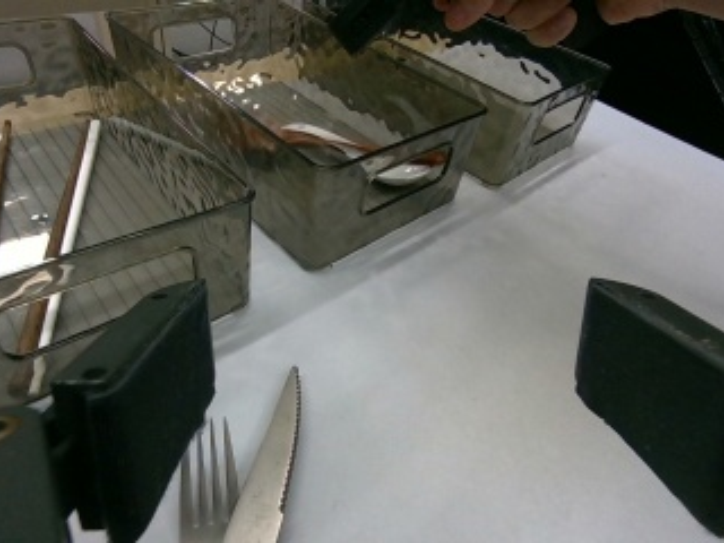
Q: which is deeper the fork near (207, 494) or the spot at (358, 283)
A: spot at (358, 283)
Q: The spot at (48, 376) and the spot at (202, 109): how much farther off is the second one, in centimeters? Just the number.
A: 10.4
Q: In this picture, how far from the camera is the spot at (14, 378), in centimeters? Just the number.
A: 20.2
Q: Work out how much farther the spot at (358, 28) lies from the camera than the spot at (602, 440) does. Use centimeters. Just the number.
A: 3.9
